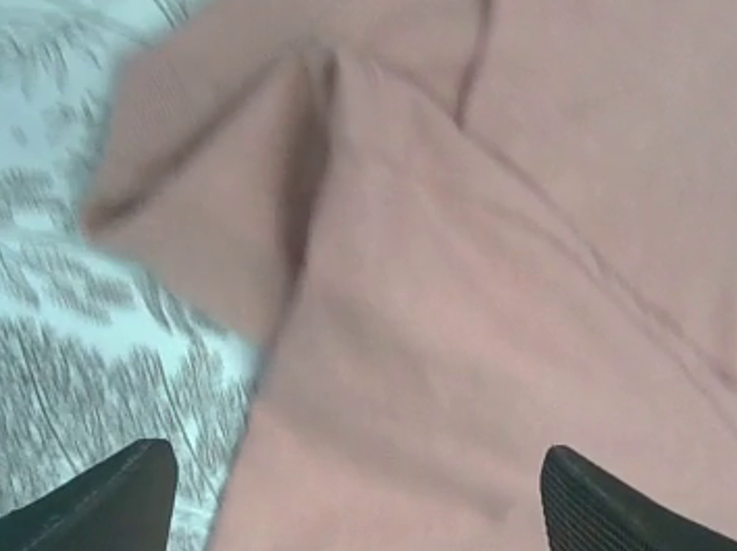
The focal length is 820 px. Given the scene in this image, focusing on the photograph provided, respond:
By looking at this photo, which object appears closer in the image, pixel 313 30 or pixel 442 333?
pixel 313 30

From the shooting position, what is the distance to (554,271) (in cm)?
24.3

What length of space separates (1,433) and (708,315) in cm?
21.6

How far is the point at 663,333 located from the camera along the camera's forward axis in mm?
260

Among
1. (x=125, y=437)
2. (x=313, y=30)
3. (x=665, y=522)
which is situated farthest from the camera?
(x=125, y=437)

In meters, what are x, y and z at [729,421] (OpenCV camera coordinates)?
(0.124, 0.050, 0.277)

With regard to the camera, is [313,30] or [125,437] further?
[125,437]

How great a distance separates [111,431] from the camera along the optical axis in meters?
0.23

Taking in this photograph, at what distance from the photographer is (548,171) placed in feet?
0.77

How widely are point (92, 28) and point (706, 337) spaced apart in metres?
0.20

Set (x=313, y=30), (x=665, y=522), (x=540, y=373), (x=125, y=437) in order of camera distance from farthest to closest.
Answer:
(x=540, y=373), (x=125, y=437), (x=313, y=30), (x=665, y=522)

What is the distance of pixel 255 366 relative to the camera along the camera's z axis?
23.1 centimetres

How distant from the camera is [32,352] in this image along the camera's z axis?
0.705ft

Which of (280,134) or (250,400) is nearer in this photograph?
(280,134)

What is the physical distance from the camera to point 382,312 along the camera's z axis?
233 millimetres

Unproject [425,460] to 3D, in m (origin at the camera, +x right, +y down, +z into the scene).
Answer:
(0.018, 0.058, 0.253)

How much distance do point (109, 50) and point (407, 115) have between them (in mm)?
75

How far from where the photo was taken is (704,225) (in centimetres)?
25.1

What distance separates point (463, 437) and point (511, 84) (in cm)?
10.6

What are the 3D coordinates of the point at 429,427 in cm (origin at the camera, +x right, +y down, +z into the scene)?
(1.9, 4.7, 25.0)

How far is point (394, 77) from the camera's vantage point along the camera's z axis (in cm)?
21.4

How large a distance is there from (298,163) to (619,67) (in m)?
0.09

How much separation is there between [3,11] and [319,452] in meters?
0.14
